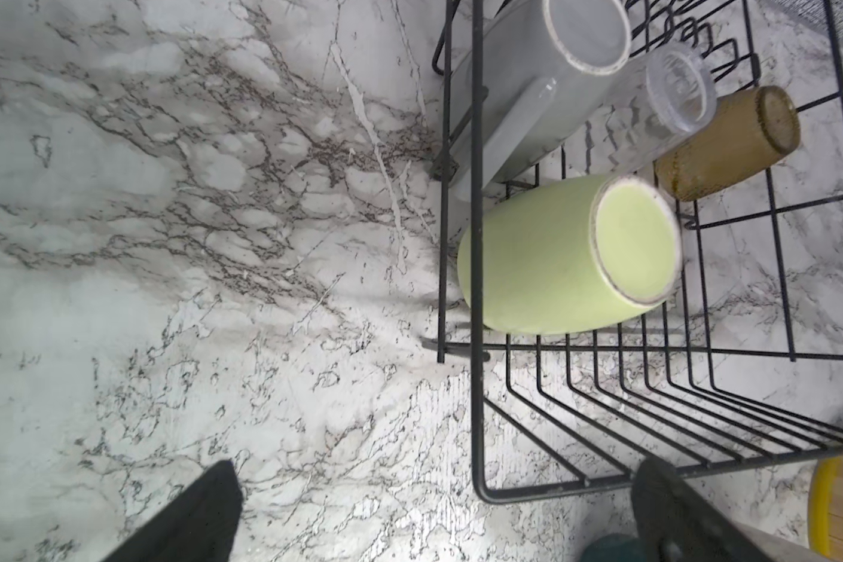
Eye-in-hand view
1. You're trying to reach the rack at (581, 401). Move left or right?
right
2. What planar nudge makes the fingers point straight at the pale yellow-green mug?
right: 66 mm and up: 13 mm
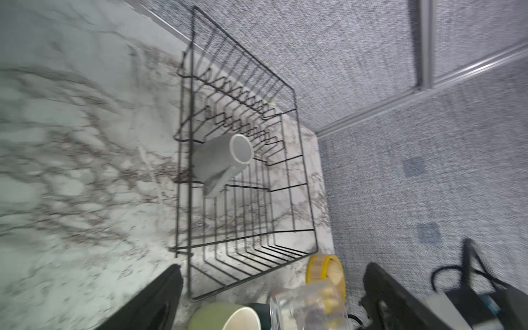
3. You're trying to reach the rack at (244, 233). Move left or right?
left
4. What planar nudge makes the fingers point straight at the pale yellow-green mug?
left: 77 mm and down: 224 mm
